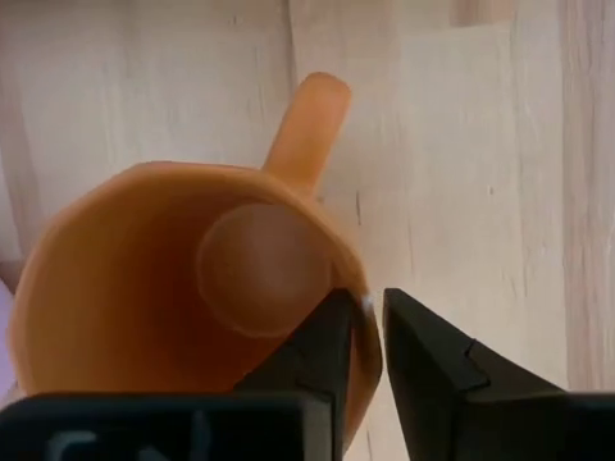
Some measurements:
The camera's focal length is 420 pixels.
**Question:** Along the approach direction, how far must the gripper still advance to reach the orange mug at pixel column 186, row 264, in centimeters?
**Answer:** 5 centimeters

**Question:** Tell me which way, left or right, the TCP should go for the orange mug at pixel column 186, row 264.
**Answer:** left

